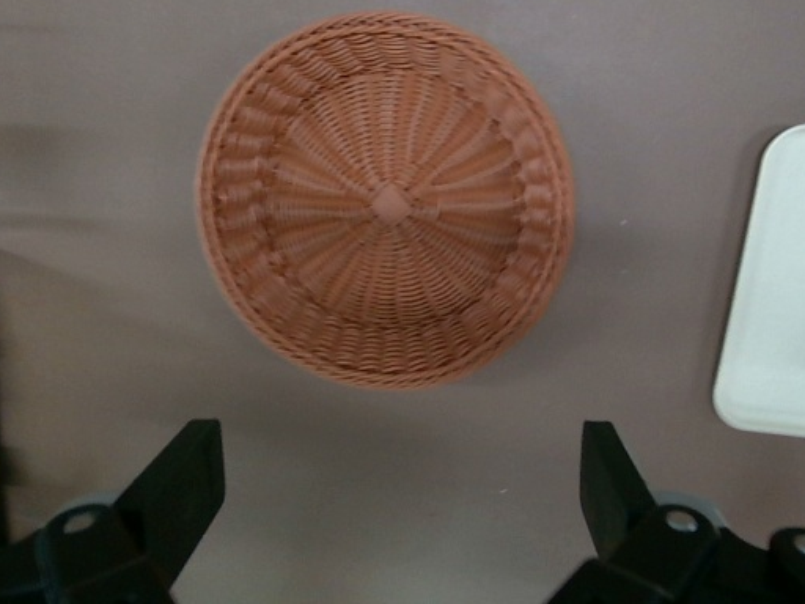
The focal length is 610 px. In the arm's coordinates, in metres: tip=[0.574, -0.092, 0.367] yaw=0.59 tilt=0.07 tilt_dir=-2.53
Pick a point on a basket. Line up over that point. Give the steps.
Basket: pixel (384, 197)
Where the gripper would land: (466, 226)
Gap right in the image ≈ -0.069 m
Gap up in the image ≈ 0.025 m
Image right, in the arm's axes = (cos(yaw), sin(yaw)) = (cos(0.59), sin(0.59)) = (0.831, 0.556)
Image up, in the arm's axes = (-sin(yaw), cos(yaw)) = (-0.556, 0.831)
Move = gap right * image right + gap up * image up = -0.069 * (0.831, 0.556) + 0.025 * (-0.556, 0.831) = (-0.071, -0.018) m
Target = tip + move = (0.574, -0.092) + (-0.071, -0.018) = (0.503, -0.110) m
Length of the move = sqrt((-0.071)^2 + (-0.018)^2) = 0.073 m
Lined up before moving (within 0.02 m)? 0.073 >= 0.02, so no
